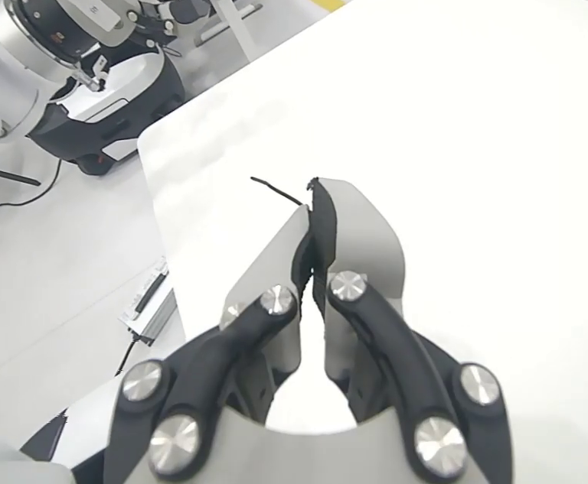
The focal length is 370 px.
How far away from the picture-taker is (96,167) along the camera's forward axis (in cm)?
176.9

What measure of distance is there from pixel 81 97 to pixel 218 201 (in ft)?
4.86

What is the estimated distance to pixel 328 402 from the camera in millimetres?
281

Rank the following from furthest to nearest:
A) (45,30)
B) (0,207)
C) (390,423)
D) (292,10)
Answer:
1. (0,207)
2. (292,10)
3. (45,30)
4. (390,423)

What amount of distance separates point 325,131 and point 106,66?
26.5cm

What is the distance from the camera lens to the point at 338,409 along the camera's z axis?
27.6 cm

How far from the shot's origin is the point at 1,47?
30.3 cm

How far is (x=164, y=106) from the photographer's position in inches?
62.94

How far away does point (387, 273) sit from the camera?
0.09m

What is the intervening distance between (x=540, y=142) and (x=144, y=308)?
1163 millimetres

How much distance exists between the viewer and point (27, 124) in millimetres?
360

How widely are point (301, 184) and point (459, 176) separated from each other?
16.8 cm

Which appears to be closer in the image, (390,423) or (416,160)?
(390,423)

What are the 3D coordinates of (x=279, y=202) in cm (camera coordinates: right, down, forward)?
(-1.0, -4.9, 39.0)

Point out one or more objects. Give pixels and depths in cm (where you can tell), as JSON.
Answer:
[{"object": "bench", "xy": [514, 131], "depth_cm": 31.8}, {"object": "zip tie", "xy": [285, 195]}]

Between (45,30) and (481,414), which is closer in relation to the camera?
(481,414)

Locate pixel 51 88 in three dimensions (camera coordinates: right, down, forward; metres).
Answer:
(-0.242, -0.158, 0.351)

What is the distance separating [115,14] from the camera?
0.32 meters
